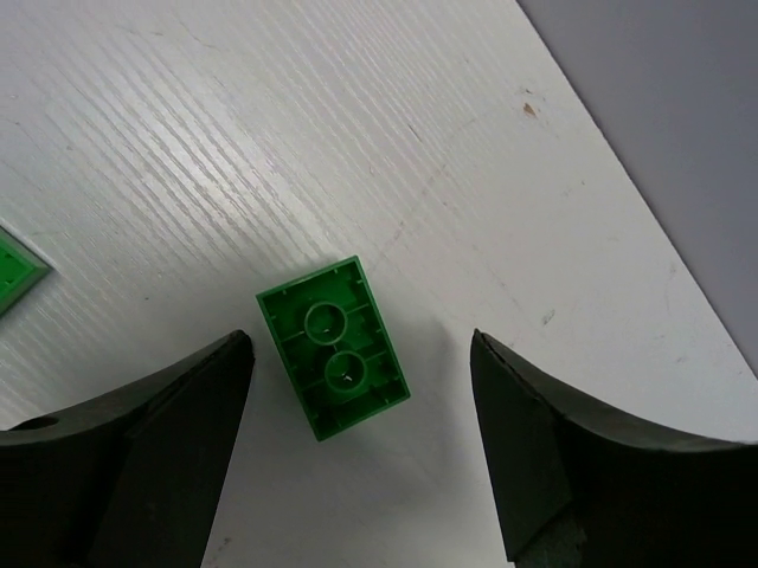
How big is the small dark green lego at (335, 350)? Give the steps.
Real size ≈ 4.6 cm
Edges: (306, 276), (363, 419)
Apparent size = sqrt((363 - 306)^2 + (419 - 276)^2) = 154 px
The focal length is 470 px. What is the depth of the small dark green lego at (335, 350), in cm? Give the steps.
Depth = focal length * real size / apparent size = 470 * 4.6 / 154 = 14.0 cm
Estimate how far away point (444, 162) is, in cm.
16.5
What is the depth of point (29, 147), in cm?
13.0
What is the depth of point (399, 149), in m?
0.16
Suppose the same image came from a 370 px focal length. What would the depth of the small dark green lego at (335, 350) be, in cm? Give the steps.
Depth = focal length * real size / apparent size = 370 * 4.6 / 154 = 11.1 cm
